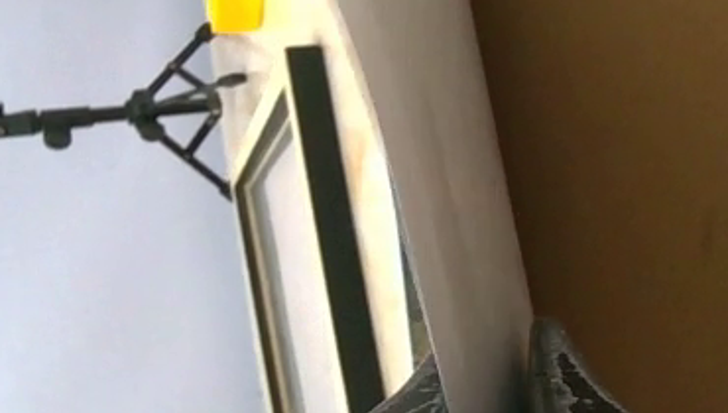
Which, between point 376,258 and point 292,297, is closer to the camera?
point 376,258

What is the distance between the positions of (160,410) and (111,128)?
32.1cm

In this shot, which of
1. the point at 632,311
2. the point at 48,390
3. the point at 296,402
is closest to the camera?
the point at 632,311

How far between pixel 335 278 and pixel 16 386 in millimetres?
660

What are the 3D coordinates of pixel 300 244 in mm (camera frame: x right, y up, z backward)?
(-41, -27, -607)

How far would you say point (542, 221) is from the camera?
0.230 meters

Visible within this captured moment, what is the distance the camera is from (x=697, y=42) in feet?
0.503

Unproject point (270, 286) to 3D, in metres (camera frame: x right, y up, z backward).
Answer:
(-0.076, -0.068, -0.758)

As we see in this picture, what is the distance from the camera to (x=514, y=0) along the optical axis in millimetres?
228

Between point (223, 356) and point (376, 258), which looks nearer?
point (376, 258)

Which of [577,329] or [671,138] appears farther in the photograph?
[577,329]

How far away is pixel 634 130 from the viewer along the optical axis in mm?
178

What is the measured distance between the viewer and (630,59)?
0.580 ft

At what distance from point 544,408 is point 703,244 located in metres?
0.076

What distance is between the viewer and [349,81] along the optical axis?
1.386 ft

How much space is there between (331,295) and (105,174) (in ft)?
2.059

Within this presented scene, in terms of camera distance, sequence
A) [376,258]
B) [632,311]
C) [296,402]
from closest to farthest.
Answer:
[632,311] < [376,258] < [296,402]

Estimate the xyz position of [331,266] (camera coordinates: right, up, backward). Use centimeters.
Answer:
(-1.5, -3.1, -44.8)

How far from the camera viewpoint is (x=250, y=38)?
69.9cm

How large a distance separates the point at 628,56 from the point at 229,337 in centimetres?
90.5

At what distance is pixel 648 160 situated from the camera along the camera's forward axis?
6.88 inches

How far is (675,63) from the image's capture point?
0.529 feet

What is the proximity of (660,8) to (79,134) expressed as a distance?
91.4cm
